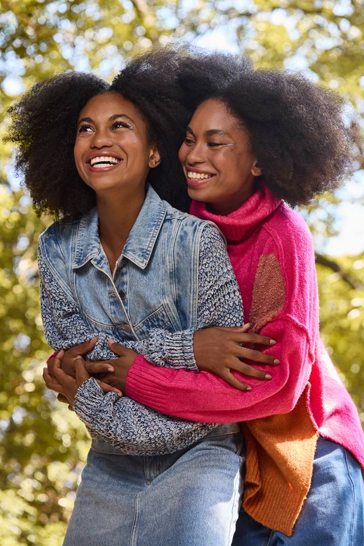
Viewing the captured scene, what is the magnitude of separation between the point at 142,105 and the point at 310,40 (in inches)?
204

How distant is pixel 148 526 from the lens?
2578 millimetres

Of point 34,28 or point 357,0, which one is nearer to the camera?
point 34,28

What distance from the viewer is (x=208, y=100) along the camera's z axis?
2.83m

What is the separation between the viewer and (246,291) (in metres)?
2.73

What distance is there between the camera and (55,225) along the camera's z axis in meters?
3.07

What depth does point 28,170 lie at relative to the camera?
3119mm

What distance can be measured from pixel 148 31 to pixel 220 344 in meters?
4.50

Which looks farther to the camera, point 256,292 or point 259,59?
point 259,59

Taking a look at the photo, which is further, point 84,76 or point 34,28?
point 34,28

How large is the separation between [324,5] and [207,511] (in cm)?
623

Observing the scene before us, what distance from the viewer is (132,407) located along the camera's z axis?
259 centimetres

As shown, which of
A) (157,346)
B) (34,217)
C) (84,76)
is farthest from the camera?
(34,217)

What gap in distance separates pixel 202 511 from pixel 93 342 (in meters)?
0.71

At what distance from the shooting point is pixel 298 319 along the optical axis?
2.49 meters

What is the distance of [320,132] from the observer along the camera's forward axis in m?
2.74

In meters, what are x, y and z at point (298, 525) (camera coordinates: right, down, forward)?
(0.43, 0.93, 2.69)

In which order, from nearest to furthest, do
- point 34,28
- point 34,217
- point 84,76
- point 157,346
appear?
point 157,346
point 84,76
point 34,28
point 34,217

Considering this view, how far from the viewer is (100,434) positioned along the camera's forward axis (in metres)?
2.63

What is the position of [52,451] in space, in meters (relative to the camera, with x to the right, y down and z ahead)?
(-1.20, 1.65, 6.78)

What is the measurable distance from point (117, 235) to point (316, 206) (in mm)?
4069

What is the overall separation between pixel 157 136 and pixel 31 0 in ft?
8.46

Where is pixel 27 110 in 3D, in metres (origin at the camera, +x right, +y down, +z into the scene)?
(-0.65, -0.69, 3.11)
